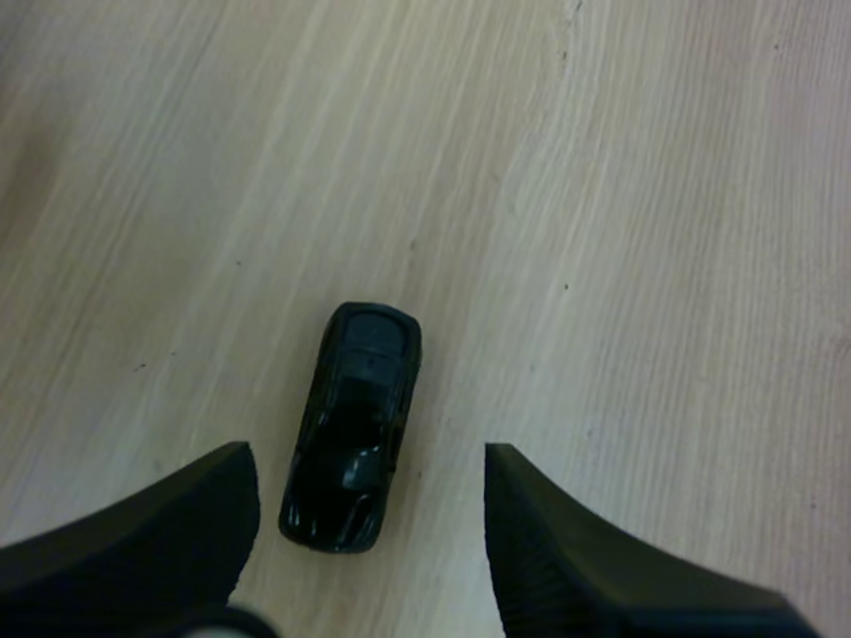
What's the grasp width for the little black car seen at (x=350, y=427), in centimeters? It's about 2.6 centimeters across.
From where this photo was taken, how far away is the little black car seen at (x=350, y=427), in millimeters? I'd estimate 133 millimeters.
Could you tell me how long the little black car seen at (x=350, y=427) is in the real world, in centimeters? It comes to about 6.6 centimeters.
